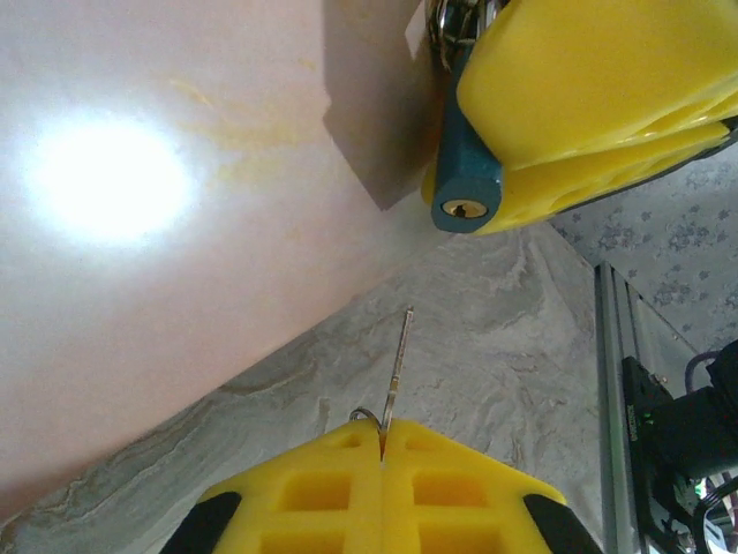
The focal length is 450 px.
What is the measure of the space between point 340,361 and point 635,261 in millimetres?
560

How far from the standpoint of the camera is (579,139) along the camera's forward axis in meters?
0.07

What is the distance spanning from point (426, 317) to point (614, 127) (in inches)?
9.72

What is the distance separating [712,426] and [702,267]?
34.2 centimetres

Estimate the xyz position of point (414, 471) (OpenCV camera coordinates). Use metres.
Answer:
(0.006, 0.030, 0.070)

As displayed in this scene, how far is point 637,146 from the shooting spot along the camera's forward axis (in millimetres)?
83

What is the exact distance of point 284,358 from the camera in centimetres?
21.9

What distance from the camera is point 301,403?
0.690 feet

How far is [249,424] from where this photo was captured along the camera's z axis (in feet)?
0.62

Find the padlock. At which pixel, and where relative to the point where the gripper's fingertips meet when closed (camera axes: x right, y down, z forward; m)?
(467, 173), offset (0.013, -0.051, -0.023)

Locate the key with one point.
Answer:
(396, 375)

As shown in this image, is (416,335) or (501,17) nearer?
(501,17)

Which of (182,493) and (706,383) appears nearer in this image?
(182,493)

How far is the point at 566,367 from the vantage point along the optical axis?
1.280 ft

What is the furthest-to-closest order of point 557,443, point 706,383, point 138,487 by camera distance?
point 706,383
point 557,443
point 138,487

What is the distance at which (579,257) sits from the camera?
586 millimetres

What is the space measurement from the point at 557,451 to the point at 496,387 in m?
0.06

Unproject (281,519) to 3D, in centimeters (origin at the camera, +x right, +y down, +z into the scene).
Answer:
(-1.2, 3.1, 5.8)

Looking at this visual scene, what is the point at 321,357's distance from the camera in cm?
23.4
